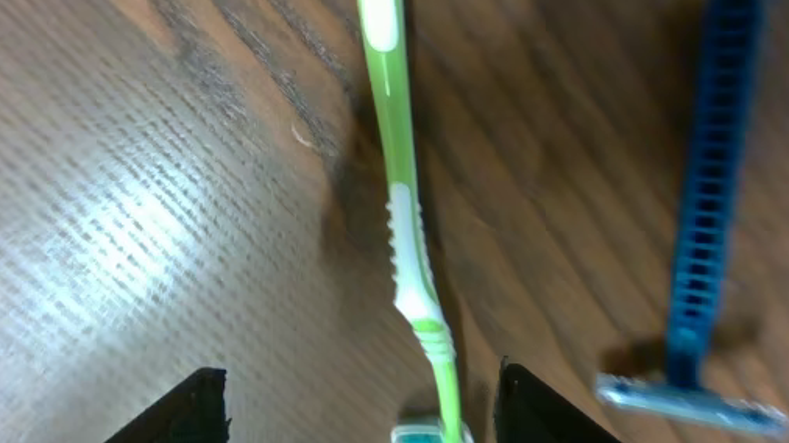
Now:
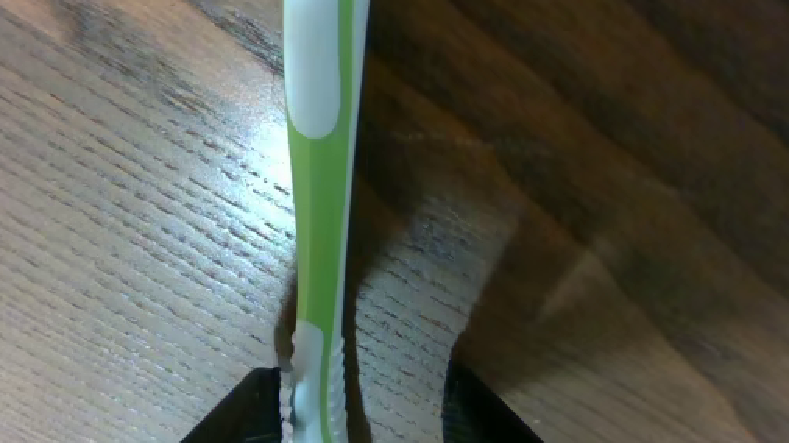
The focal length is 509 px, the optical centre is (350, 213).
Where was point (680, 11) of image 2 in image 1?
[506, 136]
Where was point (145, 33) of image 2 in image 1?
[228, 69]
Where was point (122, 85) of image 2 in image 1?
[199, 93]
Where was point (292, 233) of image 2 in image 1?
[276, 212]
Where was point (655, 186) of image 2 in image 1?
[485, 223]
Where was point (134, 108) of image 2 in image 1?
[201, 109]
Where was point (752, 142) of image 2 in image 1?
[531, 209]
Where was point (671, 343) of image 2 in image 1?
[482, 323]
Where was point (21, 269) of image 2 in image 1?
[52, 201]
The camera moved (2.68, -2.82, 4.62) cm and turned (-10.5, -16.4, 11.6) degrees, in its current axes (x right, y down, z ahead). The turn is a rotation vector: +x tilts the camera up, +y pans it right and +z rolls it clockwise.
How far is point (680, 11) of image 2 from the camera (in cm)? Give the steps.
In image 1: (506, 136)
Lens distortion: small
With the camera's turn undone = (506, 136) rotated by (10.5, 16.4, -11.6) degrees = (666, -36)
Parallax in y = -36 − 11 = -47 px
Pixels from centre = -36 − 213 = -249 px
Depth = (focal length × move down − pixels from centre × move ahead) / parallax = (509 × (-2.82) − (-249) × 4.62) / (-47) = (-1435.38 − (-1150.38)) / (-47) = -285 / (-47) = 6.1 cm
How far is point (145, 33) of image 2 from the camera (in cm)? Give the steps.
In image 1: (228, 69)
Lens distortion: small
With the camera's turn undone = (228, 69) rotated by (10.5, 16.4, -11.6) degrees = (335, -17)
Parallax in x = 335 − 145 = 190 px
Pixels from centre = 335 − 350 = -15 px
Depth = (focal length × move right − pixels from centre × move ahead) / parallax = (509 × 2.68 − (-15) × 4.62) / 190 = (1364.12 − (-69.3)) / 190 = 1433.42 / 190 = 7.5 cm
